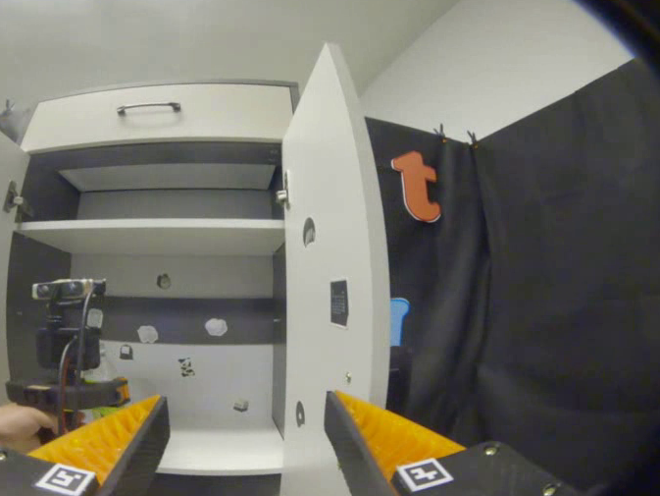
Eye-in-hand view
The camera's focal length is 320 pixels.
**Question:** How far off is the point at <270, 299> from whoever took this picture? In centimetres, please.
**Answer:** Roughly 75.6 cm.

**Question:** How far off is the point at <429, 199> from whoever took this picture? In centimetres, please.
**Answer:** Roughly 109.2 cm.

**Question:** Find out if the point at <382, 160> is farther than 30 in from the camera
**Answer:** Yes.

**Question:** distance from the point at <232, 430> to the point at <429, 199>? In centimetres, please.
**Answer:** Roughly 101.2 cm.

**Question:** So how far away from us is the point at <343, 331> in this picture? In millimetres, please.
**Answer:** Roughly 262 mm.

